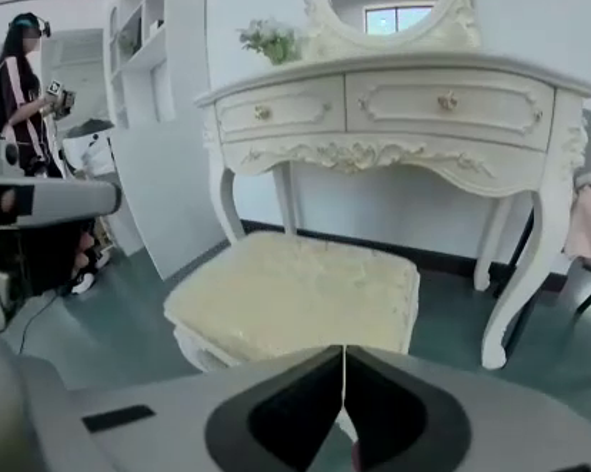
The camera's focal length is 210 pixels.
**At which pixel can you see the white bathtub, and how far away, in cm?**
I can't find the white bathtub in this picture.

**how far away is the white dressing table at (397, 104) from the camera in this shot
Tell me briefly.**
Measured from the camera, the white dressing table at (397, 104) is 34.1 cm away.

